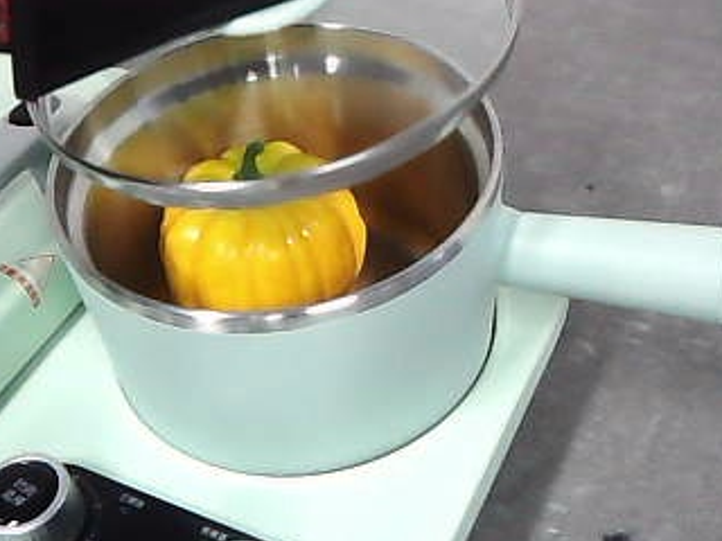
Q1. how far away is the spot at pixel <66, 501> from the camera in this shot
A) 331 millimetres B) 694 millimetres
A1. A

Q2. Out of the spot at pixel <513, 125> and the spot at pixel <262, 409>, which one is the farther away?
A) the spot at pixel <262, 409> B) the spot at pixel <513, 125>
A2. B

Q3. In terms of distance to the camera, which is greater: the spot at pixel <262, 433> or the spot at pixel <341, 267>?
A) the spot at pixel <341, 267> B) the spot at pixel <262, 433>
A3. A

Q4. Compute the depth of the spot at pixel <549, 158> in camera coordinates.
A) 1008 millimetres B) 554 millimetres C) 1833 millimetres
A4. B

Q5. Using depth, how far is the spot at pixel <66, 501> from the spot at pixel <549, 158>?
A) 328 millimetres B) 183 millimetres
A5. A

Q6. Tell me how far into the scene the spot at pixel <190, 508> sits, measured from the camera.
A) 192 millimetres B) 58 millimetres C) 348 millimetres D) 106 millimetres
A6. C

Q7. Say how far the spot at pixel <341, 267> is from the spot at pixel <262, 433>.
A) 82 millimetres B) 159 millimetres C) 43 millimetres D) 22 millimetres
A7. A

